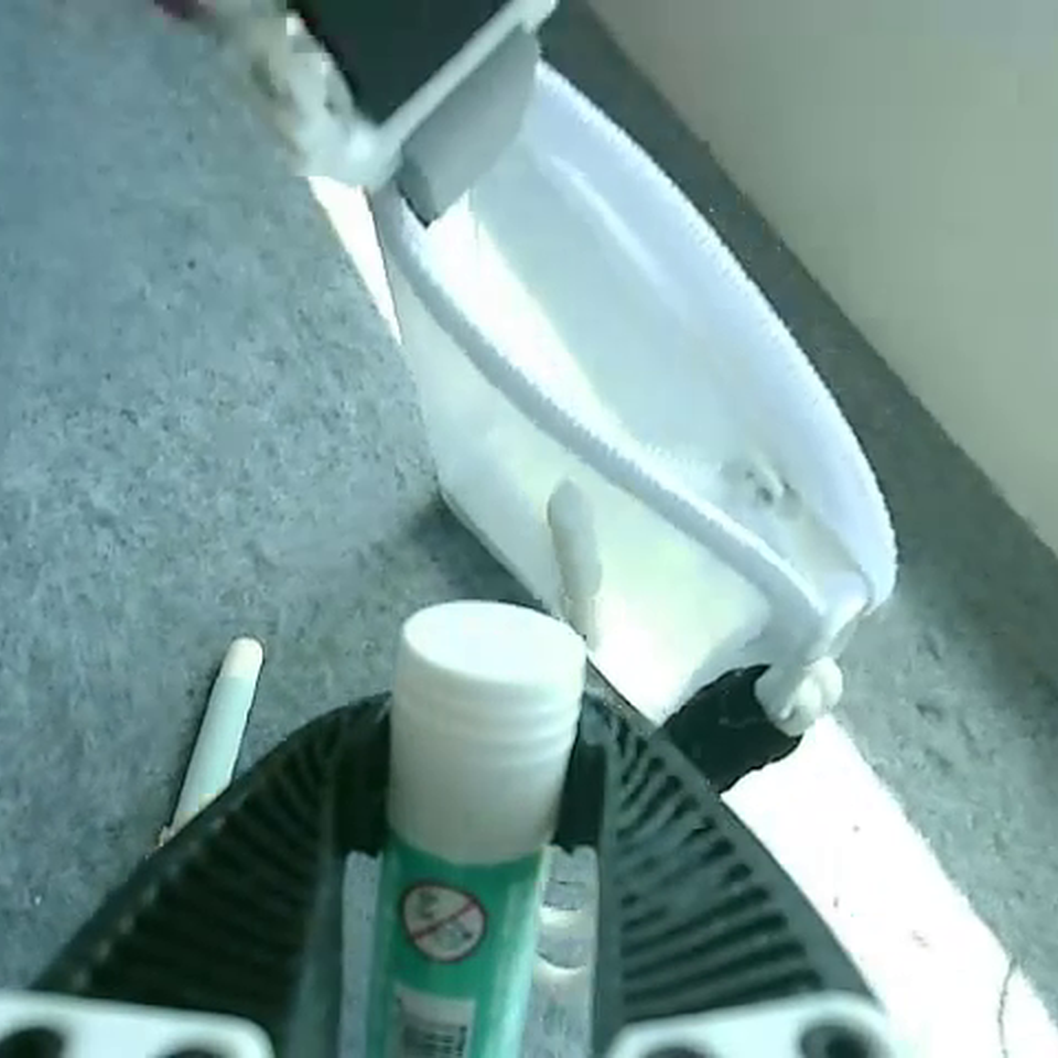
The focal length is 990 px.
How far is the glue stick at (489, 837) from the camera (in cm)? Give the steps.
Actual size ≈ 1.9 cm
Edges: (388, 824), (546, 845)
Size in pixels = √((546 − 388)² + (845 − 824)²) = 159 px
Distance from the camera = focal length × actual size / size in pixels = 990 × 1.9 / 159 = 11.8 cm
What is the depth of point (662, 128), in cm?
57.8
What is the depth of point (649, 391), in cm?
16.7
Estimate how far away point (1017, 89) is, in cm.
43.4
